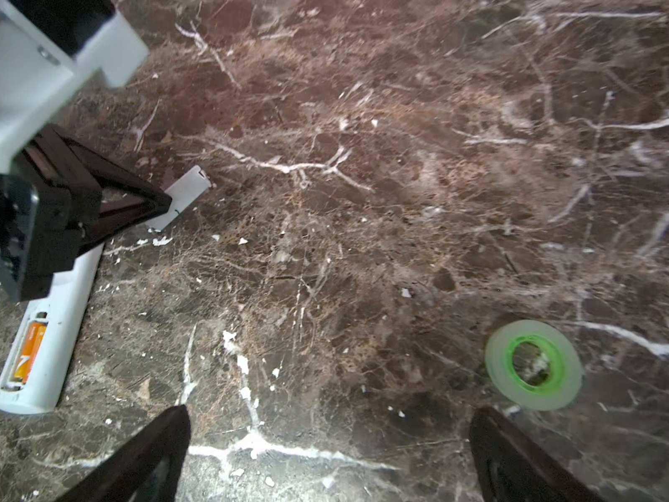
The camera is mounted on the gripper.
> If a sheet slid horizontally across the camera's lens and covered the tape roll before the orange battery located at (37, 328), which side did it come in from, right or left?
right
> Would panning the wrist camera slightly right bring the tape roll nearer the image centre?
yes
